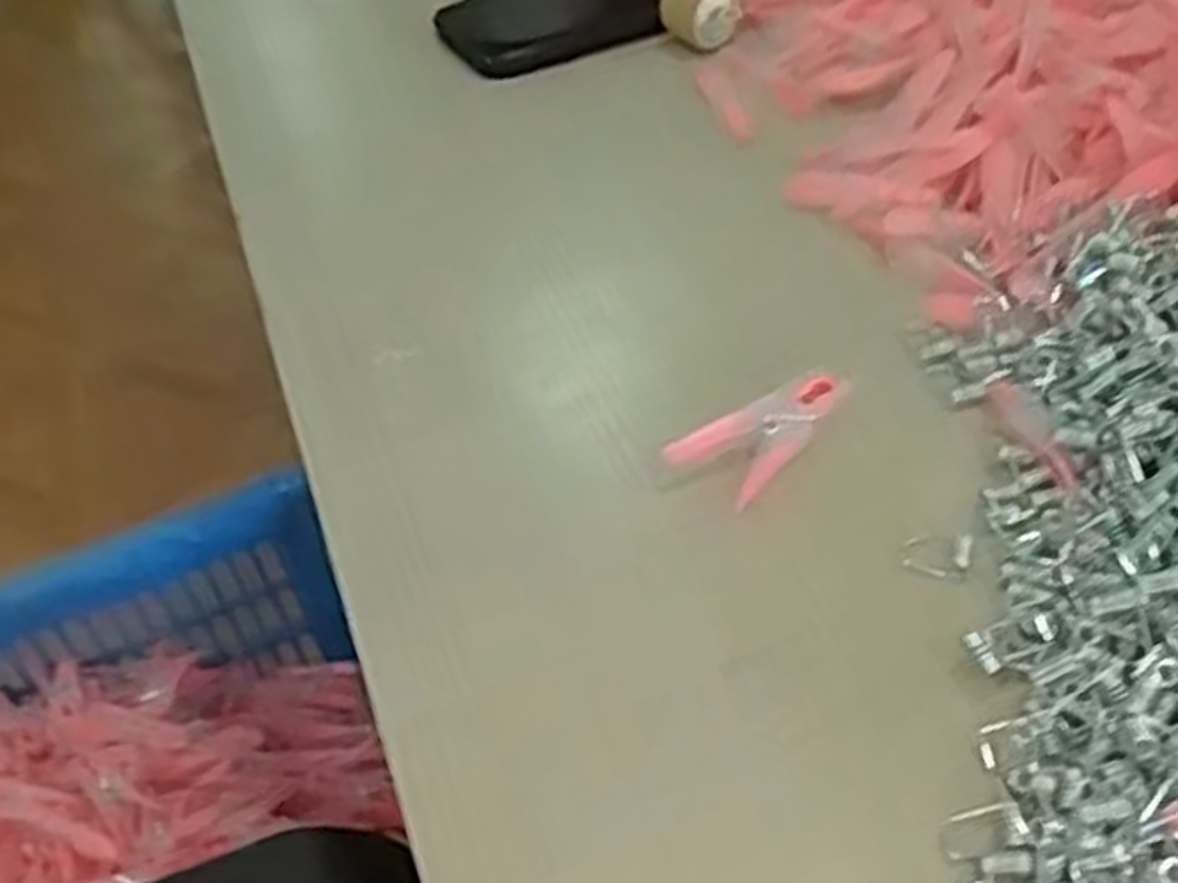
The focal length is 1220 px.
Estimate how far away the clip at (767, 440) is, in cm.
44.1
